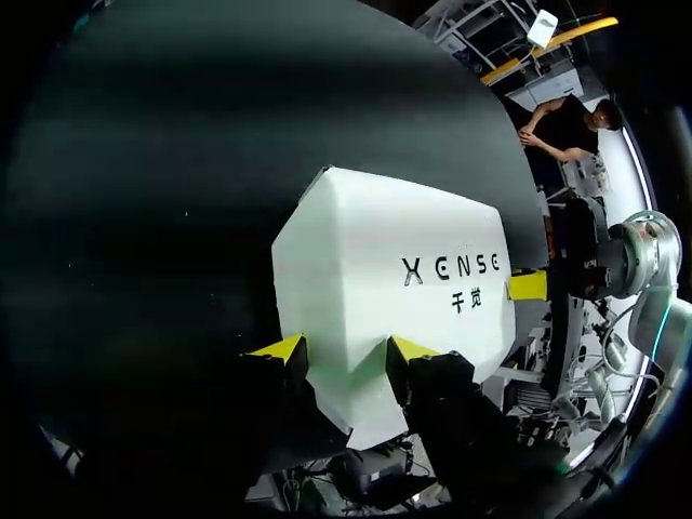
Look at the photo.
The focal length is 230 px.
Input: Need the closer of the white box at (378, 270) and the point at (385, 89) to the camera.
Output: The white box at (378, 270)
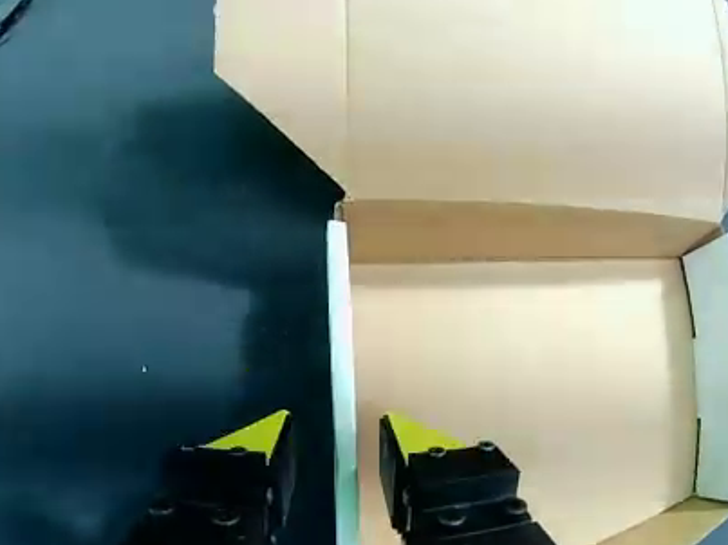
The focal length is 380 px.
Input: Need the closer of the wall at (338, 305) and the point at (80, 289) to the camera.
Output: The wall at (338, 305)
